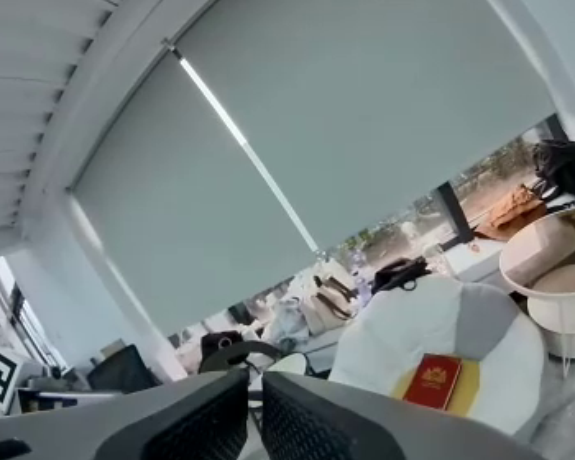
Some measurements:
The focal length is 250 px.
Compared with point (x=278, y=50), point (x=125, y=220) is farther from the lens by 0.53 m.
Along the depth axis, point (x=465, y=191) lies beyond point (x=120, y=439) by 1.51 m.
Between point (x=81, y=291) and point (x=115, y=358), the one more in the foreground is point (x=115, y=358).
From the look of it, point (x=163, y=50) is 1.42 m from the camera.
The real-world distance between point (x=278, y=50) and point (x=81, y=291) is approximately 2.69 m.
A string stretched from point (x=120, y=439) to point (x=125, y=220) would measure 2.23 m.
Measured point to point, point (x=115, y=358) and point (x=163, y=50) are 2.21 m apart.
